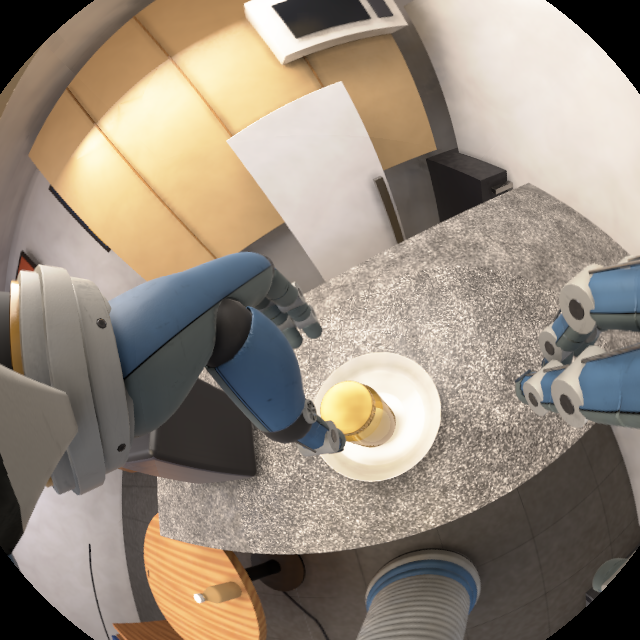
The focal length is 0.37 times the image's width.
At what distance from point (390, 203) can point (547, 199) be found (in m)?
0.70

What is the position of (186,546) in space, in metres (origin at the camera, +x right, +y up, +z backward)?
(-0.594, -1.008, -0.575)

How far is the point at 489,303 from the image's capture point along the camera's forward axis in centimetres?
46.6

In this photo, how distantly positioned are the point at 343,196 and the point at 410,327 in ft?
2.28

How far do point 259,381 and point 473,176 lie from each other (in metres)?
1.41

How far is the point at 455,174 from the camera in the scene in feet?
3.41

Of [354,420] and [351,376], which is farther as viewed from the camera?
[351,376]

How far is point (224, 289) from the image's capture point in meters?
0.12

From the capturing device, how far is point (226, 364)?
0.357ft

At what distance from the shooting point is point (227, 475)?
426 mm

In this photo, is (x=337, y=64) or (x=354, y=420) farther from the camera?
(x=337, y=64)

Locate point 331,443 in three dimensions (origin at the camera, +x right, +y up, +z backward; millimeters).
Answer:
(9, -101, -174)

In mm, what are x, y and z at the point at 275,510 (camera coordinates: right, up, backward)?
(-104, -445, -419)

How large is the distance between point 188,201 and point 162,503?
1392mm

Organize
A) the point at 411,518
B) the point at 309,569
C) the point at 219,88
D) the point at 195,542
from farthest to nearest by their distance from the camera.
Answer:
1. the point at 309,569
2. the point at 219,88
3. the point at 195,542
4. the point at 411,518

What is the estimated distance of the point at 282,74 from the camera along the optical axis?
652 mm

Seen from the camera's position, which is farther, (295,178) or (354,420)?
(295,178)

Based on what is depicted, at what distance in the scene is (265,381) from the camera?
0.386 ft

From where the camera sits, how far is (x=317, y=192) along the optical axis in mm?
902

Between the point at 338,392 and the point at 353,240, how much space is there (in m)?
0.92

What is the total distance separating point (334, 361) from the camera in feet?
1.94

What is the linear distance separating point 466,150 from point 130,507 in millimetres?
5096

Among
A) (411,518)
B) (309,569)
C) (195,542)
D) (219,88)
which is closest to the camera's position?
(411,518)
